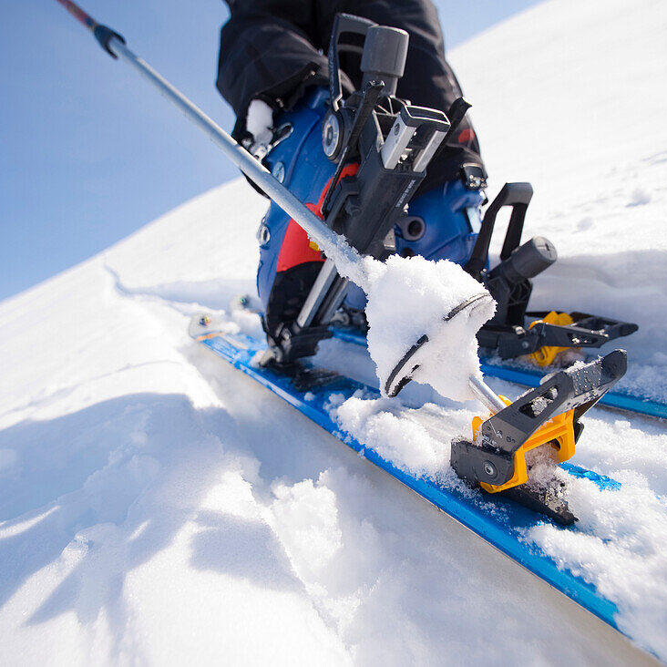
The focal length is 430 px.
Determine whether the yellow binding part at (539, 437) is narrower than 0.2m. yes
